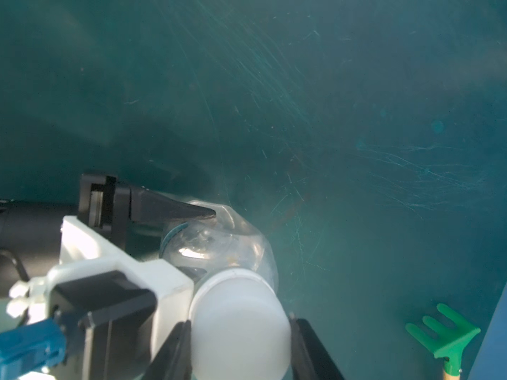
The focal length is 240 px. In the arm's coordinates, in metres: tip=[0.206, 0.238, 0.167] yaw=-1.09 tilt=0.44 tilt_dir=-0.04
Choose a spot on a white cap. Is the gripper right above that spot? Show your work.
White cap: pixel (240, 322)
Where the gripper would land: (233, 337)
Gap right in the image ≈ 0.001 m
Gap up in the image ≈ 0.008 m
Image right, in the arm's axes = (cos(yaw), sin(yaw)) = (cos(-1.09), sin(-1.09)) = (0.462, -0.887)
Image up, in the arm's axes = (-sin(yaw), cos(yaw)) = (0.887, 0.462)
Move = gap right · image right + gap up · image up = 0.001 · (0.462, -0.887) + 0.008 · (0.887, 0.462) = (0.008, 0.003) m
New position = tip + move = (0.206, 0.238) + (0.008, 0.003) = (0.214, 0.241) m
Distance to move = √(0.008² + 0.003²) = 0.009 m
Lined up (within 0.02 m)? 0.009 < 0.02, so yes
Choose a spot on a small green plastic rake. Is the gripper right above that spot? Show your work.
Small green plastic rake: pixel (446, 347)
Where the gripper would land: (233, 337)
Gap right in the image ≈ 0.302 m
Gap up in the image ≈ -0.136 m
Image right, in the arm's axes = (cos(yaw), sin(yaw)) = (cos(-1.09), sin(-1.09)) = (0.462, -0.887)
Image up, in the arm's axes = (-sin(yaw), cos(yaw)) = (0.887, 0.462)
Move = gap right · image right + gap up · image up = 0.302 · (0.462, -0.887) + (-0.136) · (0.887, 0.462) = (0.019, -0.331) m
New position = tip + move = (0.206, 0.238) + (0.019, -0.331) = (0.225, -0.093) m
Distance to move = √(0.019² + (-0.331)²) = 0.332 m
Lined up (within 0.02 m)? 0.332 ≥ 0.02, so no
